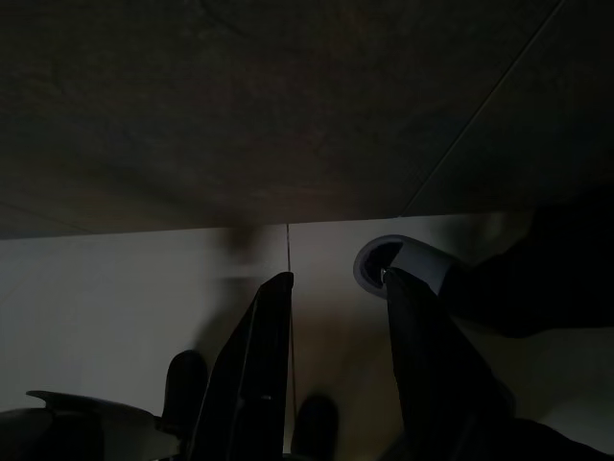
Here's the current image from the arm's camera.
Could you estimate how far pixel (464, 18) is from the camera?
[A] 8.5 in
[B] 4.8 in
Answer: A
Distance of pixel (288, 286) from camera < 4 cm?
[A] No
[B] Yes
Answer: A
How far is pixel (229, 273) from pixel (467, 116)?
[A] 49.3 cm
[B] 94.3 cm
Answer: A
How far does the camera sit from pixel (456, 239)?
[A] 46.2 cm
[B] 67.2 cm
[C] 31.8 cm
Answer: B
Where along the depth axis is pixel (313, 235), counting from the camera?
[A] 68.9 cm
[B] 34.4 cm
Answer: A
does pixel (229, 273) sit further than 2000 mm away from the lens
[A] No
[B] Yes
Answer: A
